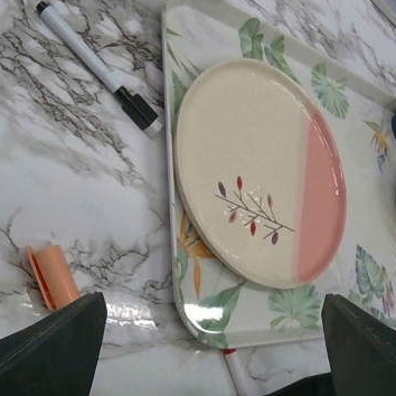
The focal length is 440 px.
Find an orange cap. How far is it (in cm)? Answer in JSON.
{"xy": [51, 277], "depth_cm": 25.1}
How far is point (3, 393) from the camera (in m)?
0.086
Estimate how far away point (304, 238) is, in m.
0.414
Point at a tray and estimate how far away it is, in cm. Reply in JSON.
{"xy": [175, 179], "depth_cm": 32.8}
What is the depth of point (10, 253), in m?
0.255
